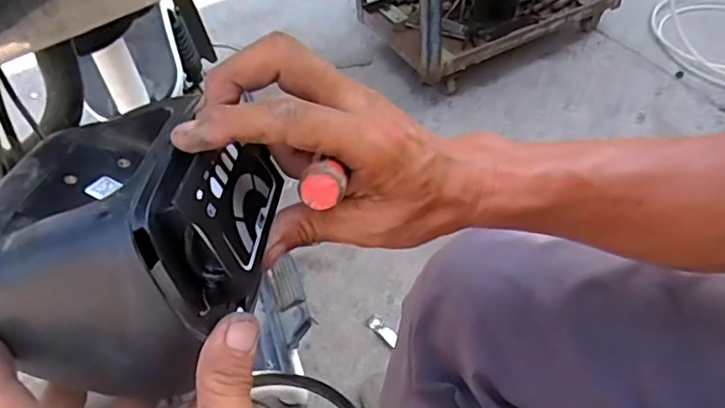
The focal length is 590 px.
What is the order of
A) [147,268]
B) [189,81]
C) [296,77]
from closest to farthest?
1. [147,268]
2. [296,77]
3. [189,81]

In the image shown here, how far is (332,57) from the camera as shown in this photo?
6.024 feet

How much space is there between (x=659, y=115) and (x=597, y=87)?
177mm

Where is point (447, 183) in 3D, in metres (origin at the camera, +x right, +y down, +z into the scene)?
(0.044, -0.011, 0.308)

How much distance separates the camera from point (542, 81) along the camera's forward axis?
5.326ft

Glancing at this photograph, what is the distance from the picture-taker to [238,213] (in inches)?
10.65

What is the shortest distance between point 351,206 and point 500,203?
8.8 centimetres

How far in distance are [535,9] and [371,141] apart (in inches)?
62.84

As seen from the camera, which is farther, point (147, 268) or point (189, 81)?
point (189, 81)

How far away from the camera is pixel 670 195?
1.152 feet

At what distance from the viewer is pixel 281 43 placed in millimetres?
269

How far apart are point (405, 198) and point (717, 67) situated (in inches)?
63.68

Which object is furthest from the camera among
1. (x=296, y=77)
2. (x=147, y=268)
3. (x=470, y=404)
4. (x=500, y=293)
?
(x=470, y=404)

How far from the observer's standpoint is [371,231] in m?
0.297

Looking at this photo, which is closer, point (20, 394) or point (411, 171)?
point (20, 394)

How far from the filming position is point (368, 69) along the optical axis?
1.762 metres

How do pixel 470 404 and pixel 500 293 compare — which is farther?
pixel 470 404

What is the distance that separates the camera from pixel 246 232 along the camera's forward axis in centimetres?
27.1

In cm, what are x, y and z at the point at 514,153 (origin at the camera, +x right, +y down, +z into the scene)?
(8.9, -3.0, 34.5)

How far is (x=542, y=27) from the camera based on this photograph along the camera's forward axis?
5.189ft

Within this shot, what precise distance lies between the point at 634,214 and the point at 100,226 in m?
0.292

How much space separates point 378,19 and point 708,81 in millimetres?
906

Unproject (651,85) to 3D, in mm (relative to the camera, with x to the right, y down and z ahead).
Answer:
(768, -314, 1559)
